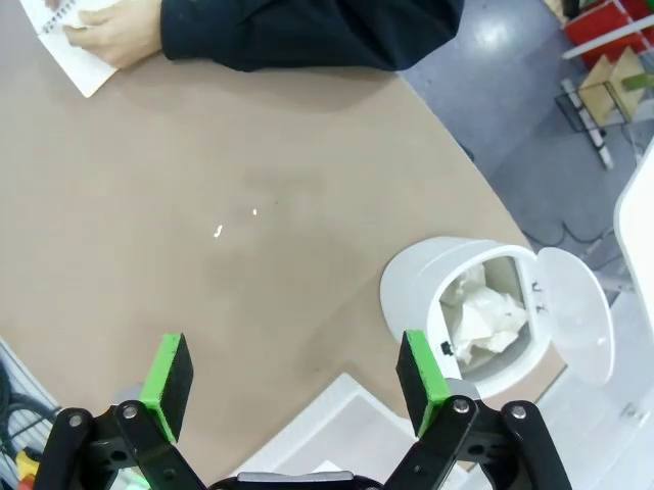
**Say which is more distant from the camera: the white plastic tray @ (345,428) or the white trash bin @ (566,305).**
That would be the white plastic tray.

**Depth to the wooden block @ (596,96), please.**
Approximately 1.213 m.

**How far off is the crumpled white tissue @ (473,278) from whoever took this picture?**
It's about 0.349 m away.

